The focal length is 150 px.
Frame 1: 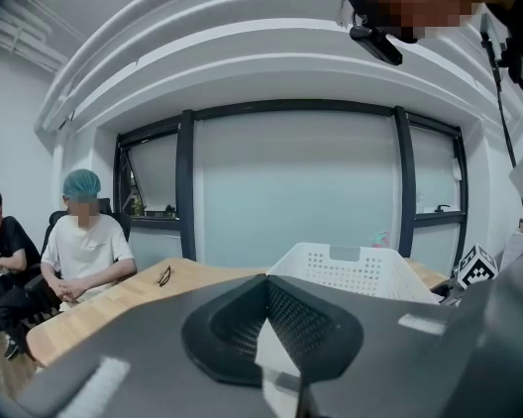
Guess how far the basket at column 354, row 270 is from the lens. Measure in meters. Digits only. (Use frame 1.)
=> 0.345
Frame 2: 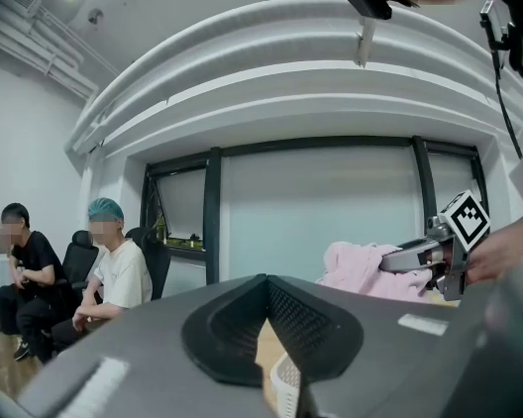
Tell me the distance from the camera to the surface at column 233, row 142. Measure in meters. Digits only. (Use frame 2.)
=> 1.127
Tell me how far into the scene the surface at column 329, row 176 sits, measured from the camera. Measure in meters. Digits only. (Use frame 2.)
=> 1.055
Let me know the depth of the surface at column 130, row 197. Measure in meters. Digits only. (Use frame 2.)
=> 1.301
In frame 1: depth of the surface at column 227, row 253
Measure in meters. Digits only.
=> 1.161
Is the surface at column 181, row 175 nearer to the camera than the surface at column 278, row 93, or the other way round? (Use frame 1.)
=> surface at column 278, row 93
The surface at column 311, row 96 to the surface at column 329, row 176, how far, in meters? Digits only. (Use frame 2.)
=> 0.580
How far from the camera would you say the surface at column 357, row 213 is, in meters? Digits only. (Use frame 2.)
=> 0.980
